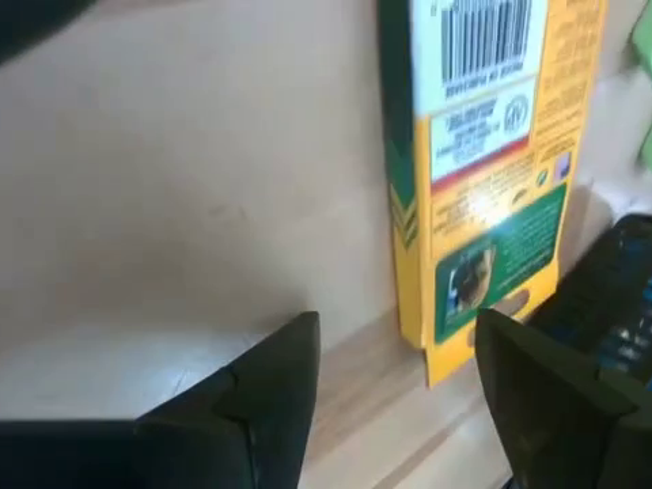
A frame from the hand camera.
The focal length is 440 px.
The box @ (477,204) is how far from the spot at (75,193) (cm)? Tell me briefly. About 9.3 cm apart.
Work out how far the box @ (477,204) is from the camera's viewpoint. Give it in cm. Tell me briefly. It's 11.8 cm away.
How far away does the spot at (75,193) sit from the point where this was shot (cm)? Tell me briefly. The camera is 7.5 cm from the spot at (75,193).
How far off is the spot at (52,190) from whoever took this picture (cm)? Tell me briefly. It's about 7.3 cm away.
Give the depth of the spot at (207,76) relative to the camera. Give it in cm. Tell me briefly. 7.8 cm from the camera.
